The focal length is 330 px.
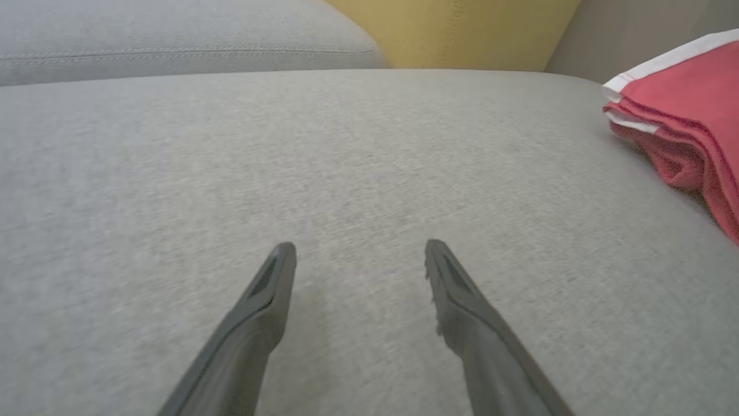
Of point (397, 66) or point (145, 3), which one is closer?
point (145, 3)

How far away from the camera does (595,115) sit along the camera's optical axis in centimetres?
33.3

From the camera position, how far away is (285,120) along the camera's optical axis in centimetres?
19.8

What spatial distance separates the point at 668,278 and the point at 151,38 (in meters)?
0.503

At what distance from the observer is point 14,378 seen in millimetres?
75

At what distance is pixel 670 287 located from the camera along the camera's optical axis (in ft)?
0.510

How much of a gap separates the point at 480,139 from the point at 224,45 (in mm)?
348

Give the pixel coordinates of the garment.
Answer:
[721, 120]

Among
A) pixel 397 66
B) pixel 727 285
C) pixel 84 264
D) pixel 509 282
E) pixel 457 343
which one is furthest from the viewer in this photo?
pixel 397 66

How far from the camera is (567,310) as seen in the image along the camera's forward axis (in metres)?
0.130

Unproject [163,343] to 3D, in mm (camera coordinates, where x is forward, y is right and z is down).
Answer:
(90, -59, 39)

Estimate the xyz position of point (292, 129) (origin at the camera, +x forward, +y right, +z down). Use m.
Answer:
(0.192, -0.045, -0.045)

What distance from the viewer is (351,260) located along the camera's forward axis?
0.413 ft

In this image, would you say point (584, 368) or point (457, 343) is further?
point (584, 368)

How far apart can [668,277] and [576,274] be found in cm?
5.8

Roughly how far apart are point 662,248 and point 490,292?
0.399 feet

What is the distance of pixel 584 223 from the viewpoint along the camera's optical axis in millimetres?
176

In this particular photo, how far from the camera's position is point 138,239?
0.114 metres
